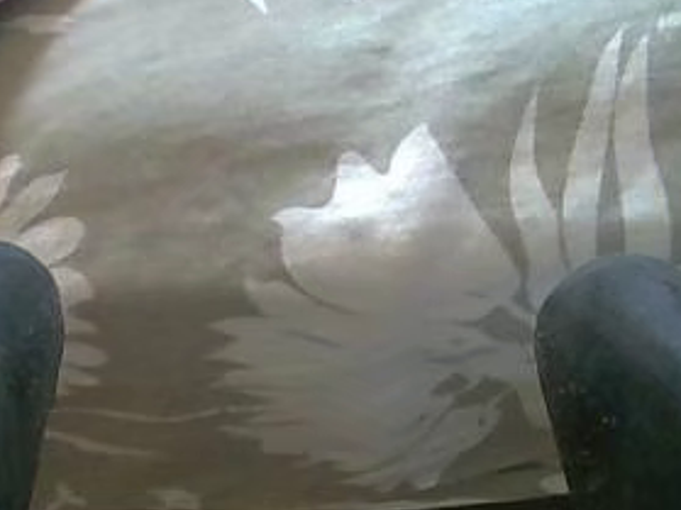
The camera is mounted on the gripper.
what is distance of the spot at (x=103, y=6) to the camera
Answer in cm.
25.1 cm
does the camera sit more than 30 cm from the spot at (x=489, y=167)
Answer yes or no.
No
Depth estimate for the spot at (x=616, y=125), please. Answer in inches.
9.2 in
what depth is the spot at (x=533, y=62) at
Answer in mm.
235 mm
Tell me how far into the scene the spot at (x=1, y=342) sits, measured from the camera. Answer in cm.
7.7 cm
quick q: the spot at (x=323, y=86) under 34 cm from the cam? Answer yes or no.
Yes
